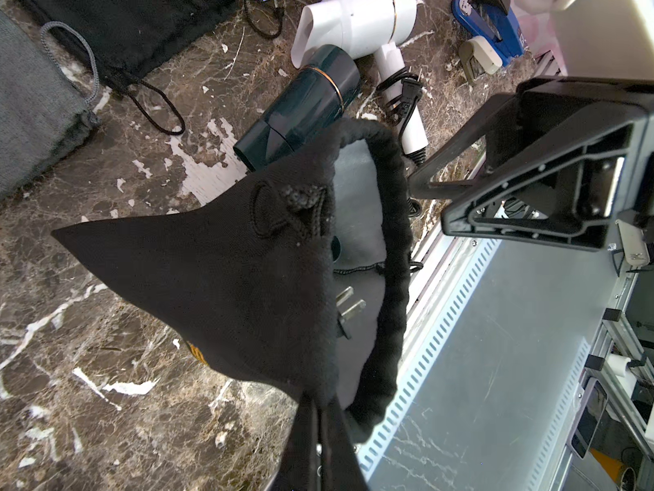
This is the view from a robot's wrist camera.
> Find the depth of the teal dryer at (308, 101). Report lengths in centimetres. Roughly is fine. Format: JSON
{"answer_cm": 28}
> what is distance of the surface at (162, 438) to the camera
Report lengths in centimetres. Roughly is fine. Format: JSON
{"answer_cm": 27}
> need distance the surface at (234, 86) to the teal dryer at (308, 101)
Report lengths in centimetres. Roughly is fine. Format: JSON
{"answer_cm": 10}
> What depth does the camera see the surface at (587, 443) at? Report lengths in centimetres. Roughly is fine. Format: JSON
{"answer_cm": 62}
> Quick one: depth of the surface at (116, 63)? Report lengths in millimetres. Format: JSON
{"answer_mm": 244}
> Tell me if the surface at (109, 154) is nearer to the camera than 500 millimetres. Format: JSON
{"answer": true}
